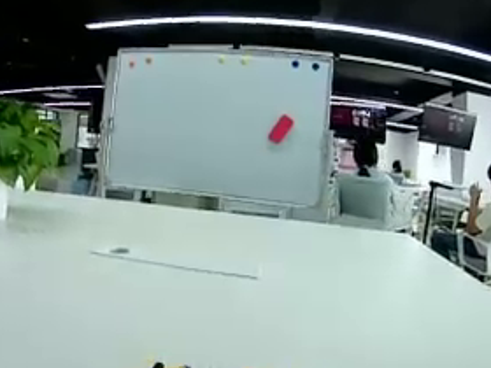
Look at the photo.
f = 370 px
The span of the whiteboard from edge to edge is 0.58 meters.
